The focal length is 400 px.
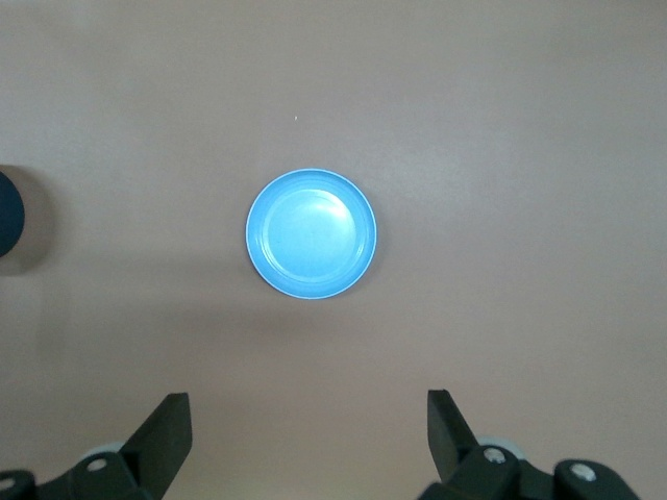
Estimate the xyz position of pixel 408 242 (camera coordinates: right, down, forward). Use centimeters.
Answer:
(11.3, -1.5, 63.1)

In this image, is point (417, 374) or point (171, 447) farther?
point (417, 374)

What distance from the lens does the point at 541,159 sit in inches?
24.31

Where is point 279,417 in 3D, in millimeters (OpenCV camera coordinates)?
(-92, 272, 660)

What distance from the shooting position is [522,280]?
636mm

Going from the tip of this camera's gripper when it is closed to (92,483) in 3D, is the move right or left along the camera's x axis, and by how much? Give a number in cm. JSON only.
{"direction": "left", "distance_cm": 4.8}

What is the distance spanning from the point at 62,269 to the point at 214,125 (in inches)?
13.25

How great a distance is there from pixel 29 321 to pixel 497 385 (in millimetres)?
768

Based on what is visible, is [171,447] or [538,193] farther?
[538,193]

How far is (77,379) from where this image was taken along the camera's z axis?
657 millimetres

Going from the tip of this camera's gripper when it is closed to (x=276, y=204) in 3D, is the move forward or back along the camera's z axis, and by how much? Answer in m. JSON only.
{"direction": "forward", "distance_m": 0.454}

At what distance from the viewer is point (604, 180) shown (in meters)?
0.619

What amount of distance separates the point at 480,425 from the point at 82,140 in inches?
30.79

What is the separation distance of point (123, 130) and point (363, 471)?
67.0 cm

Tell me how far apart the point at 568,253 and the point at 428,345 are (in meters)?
0.263

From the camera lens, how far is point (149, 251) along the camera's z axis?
63.6 centimetres

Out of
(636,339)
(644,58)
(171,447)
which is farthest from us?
(636,339)

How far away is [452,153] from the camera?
24.32 inches

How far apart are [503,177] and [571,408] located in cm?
39.5

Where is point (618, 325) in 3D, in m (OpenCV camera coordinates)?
(0.454, 0.119, 0.641)

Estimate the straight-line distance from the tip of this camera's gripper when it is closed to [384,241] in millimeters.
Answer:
481

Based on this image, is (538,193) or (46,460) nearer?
(538,193)

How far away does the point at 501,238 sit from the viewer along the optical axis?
0.629 meters

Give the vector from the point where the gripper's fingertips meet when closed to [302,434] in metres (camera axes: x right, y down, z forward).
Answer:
(-0.044, 0.243, 0.499)

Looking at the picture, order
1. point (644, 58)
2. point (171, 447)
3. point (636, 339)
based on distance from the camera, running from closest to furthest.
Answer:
point (171, 447)
point (644, 58)
point (636, 339)

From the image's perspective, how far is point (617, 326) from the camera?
64.1cm

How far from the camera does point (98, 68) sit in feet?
2.001
